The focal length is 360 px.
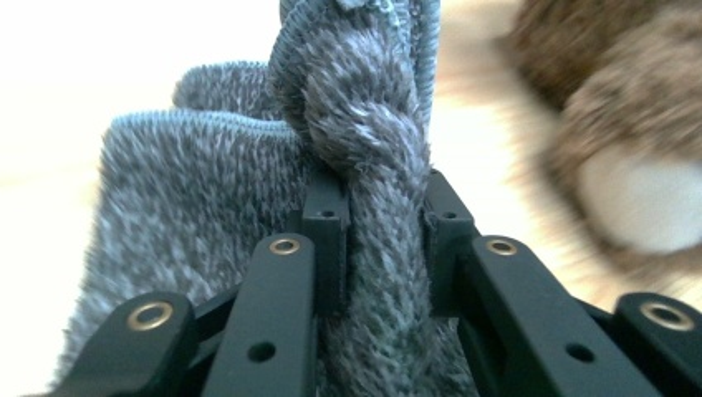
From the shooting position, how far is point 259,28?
18.8cm

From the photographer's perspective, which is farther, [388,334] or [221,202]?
[221,202]

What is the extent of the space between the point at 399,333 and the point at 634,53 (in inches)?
6.65

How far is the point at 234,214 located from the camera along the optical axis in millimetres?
111

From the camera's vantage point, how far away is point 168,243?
10.6cm

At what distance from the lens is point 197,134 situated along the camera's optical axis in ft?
0.365

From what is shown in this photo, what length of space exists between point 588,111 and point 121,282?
195 mm

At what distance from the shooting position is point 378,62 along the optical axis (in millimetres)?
86

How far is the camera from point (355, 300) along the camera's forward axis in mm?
83

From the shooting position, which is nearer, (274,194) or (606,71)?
(274,194)

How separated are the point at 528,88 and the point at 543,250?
4.45 inches

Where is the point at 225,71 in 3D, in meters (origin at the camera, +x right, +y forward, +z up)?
(-0.051, 0.146, 0.052)

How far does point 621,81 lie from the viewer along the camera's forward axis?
0.155 metres

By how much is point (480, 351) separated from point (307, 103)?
6.9 centimetres

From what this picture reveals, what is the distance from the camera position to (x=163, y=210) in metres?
0.110

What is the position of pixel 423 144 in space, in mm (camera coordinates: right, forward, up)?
(18, 90, 14)

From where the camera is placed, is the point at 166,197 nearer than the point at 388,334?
No
